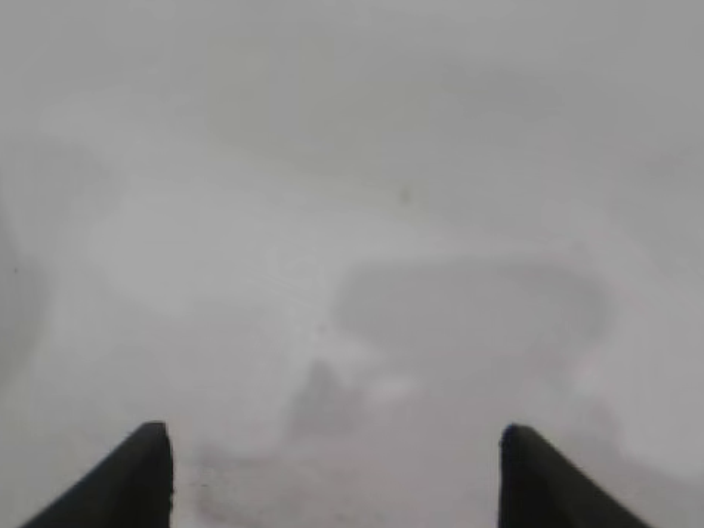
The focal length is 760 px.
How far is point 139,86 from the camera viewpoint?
0.27m

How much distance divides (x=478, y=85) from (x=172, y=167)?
0.11 meters

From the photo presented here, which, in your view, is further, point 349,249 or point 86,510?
point 349,249

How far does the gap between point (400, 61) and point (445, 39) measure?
0.055 ft

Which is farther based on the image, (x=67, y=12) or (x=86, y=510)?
(x=67, y=12)

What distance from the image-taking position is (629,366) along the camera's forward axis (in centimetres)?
22.9

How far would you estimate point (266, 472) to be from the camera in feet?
0.79

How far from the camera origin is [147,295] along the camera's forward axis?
0.26 m

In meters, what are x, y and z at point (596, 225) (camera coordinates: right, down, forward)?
(0.076, -0.012, 0.238)

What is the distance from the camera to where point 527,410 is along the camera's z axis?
0.23 metres

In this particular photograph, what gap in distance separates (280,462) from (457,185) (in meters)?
0.10

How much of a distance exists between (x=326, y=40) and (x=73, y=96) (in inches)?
3.68

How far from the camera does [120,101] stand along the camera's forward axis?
271 mm

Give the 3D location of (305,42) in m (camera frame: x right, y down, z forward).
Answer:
(-0.016, -0.077, 0.264)

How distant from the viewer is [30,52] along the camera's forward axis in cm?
28.0

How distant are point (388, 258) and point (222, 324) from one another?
0.06 meters

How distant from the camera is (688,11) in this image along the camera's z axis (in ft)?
0.80

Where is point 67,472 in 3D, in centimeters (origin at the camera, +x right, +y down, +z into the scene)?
(-9.4, 6.9, 25.0)

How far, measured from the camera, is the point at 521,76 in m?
0.25

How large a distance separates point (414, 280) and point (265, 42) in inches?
3.92

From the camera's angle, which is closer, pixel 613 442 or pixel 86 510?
pixel 86 510
